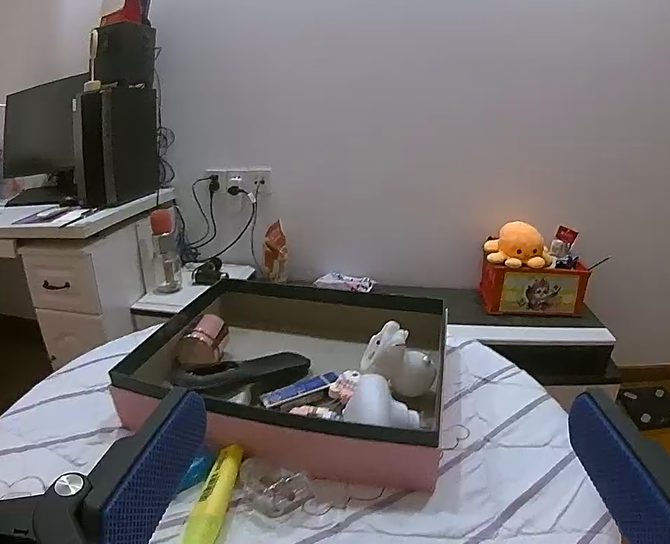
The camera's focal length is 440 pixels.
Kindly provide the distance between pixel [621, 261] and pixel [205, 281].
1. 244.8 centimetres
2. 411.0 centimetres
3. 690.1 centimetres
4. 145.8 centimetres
4. 145.8 centimetres
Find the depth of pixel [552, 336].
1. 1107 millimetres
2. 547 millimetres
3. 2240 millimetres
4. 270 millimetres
1. 1107 millimetres
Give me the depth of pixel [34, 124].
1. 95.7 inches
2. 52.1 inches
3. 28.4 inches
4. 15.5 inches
2. 52.1 inches
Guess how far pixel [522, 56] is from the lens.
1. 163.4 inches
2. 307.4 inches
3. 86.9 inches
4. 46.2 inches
4. 46.2 inches
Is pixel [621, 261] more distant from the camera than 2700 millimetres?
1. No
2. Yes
1. No
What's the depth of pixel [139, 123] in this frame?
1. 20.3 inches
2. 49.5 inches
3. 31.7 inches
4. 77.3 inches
2. 49.5 inches
